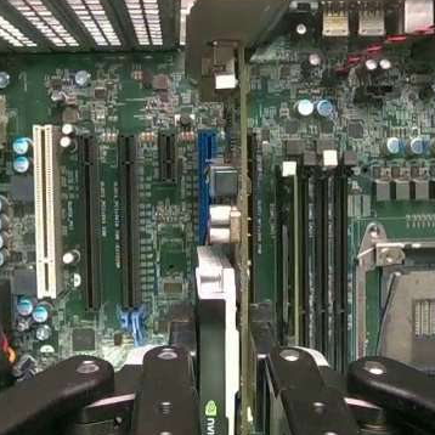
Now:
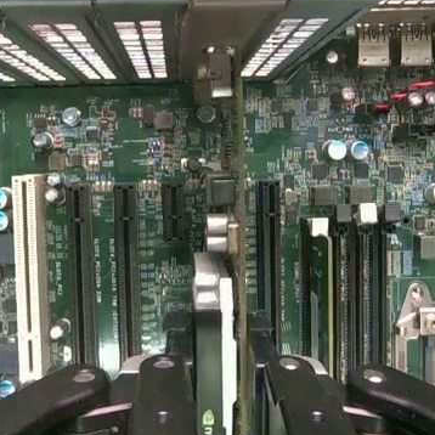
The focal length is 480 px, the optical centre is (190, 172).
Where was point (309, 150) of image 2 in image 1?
[282, 108]
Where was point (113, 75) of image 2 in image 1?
[118, 41]
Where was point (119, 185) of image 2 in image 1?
[122, 134]
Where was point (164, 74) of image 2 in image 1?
[160, 41]
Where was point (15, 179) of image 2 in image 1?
[35, 127]
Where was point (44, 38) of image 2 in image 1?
[67, 0]
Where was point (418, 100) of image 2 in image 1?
[374, 65]
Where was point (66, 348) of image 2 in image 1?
[76, 275]
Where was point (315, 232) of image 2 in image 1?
[285, 174]
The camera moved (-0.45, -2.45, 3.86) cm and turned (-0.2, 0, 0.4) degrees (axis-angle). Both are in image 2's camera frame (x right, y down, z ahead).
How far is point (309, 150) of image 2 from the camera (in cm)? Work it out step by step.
Same point in image 1: (282, 108)
Lens distortion: small
Without the rotation = (282, 108) rotated by (0.2, 0, -0.4) degrees = (282, 106)
Parallax in y = 106 - 150 = -44 px
Pixels from centre = 106 - 172 = -66 px
Depth = (focal length × move down - pixels from centre × move ahead) / parallax = (480 × (-2.45) - (-66) × 3.86) / (-44) = (-1176 - (-254.76)) / (-44) = -921.24 / (-44) = 20.9 cm
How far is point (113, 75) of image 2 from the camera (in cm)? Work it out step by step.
Same point in image 1: (118, 41)
Lens distortion: small
Without the rotation = (118, 41) rotated by (0.2, 0, -0.4) degrees = (117, 40)
Parallax in y = 40 - 75 = -35 px
Pixels from centre = 40 - 172 = -132 px
Depth = (focal length × move down - pixels from centre × move ahead) / parallax = (480 × (-2.45) - (-132) × 3.86) / (-35) = (-1176 - (-509.52)) / (-35) = -666.48 / (-35) = 19.0 cm
